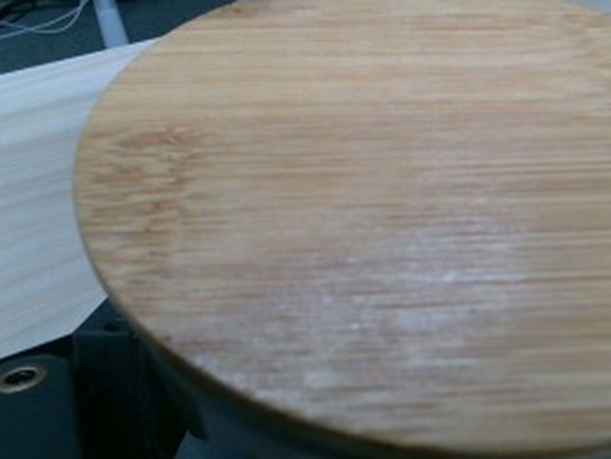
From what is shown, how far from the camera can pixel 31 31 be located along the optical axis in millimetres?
1686

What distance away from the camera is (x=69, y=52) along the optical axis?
1586 mm

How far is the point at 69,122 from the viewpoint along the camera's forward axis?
0.238m

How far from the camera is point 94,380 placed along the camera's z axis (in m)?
0.074

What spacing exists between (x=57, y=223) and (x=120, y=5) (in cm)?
185.3

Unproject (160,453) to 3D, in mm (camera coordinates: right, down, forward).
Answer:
(-22, 34, 77)

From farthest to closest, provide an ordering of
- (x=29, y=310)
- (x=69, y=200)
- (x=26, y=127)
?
(x=26, y=127), (x=69, y=200), (x=29, y=310)

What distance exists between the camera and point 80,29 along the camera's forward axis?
5.522ft

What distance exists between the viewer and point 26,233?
7.53 inches

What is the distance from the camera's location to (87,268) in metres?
0.178

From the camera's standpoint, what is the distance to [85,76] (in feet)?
0.873

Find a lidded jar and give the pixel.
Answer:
[448, 211]

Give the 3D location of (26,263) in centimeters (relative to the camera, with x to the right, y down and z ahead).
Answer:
(-9.6, 1.2, 18.1)

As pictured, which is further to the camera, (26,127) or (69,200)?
(26,127)

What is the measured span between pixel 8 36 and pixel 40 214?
1.800 m

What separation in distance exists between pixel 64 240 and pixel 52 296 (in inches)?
0.99

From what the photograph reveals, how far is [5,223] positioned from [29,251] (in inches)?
0.79
